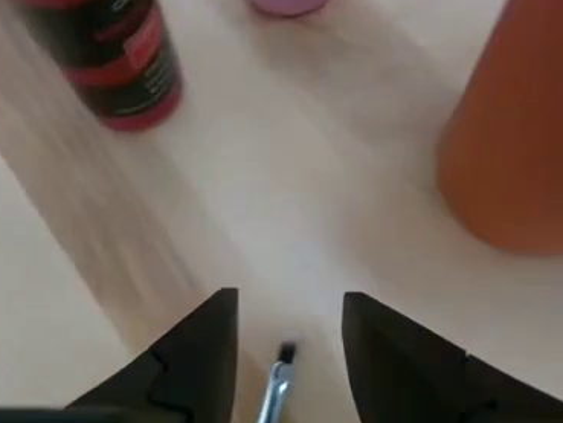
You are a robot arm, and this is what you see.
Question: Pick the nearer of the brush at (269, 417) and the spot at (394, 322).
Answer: The spot at (394, 322).

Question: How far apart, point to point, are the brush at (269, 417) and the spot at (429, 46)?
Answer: 12.9 cm.

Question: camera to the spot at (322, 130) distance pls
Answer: 16.1 cm.

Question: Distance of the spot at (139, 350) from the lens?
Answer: 14.1 cm.

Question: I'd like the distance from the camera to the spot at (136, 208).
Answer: 15.3 cm.

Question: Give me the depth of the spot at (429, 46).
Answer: 17.0 cm.

